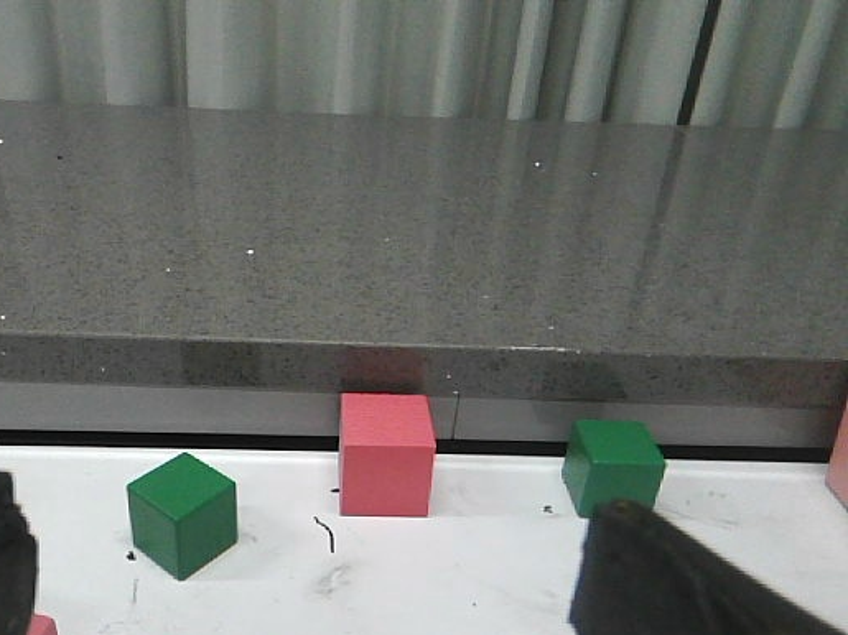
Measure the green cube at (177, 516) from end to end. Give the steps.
Actual size ≈ 7.0 cm
Opposite edges: (137, 545), (230, 480)
Size in pixels = sqrt((230 - 137)^2 + (545 - 480)^2) = 113 px
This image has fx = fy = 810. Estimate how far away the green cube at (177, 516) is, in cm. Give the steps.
Depth = focal length * actual size / size in pixels = 810 * 7.0 / 113 = 50.2 cm
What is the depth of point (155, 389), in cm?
57.6
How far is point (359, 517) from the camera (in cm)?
53.8
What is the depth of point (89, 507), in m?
0.54
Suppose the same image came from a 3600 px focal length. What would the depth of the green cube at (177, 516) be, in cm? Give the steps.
Depth = focal length * actual size / size in pixels = 3600 * 7.0 / 113 = 223.0 cm
